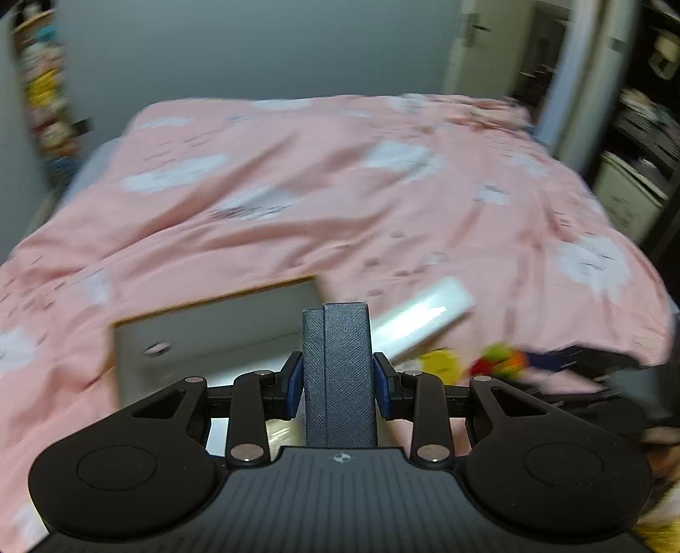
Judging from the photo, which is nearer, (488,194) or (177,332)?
(177,332)

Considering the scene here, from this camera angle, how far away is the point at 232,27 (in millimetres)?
1256

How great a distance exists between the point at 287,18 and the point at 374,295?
70.38 inches

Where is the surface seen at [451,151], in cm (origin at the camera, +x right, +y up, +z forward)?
(30.9, 37.0, 79.3)

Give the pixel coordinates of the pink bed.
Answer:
(340, 191)

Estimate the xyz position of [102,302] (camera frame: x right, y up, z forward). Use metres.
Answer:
(-0.319, -0.023, 0.340)

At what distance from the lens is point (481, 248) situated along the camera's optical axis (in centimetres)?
50.5

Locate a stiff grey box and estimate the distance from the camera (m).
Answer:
(338,374), 0.135 m

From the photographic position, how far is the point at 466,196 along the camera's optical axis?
65.1cm

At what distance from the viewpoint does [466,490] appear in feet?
0.153

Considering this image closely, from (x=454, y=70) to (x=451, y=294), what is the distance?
6.440 feet

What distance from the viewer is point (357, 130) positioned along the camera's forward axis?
0.664m

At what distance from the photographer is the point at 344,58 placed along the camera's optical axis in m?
1.589

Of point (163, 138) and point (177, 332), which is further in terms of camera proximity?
point (163, 138)

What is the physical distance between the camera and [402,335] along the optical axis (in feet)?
1.277

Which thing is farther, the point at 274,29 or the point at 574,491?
the point at 274,29

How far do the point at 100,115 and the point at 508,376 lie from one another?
86.53 inches

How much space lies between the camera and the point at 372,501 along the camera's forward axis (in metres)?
0.046

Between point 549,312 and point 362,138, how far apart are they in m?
0.523
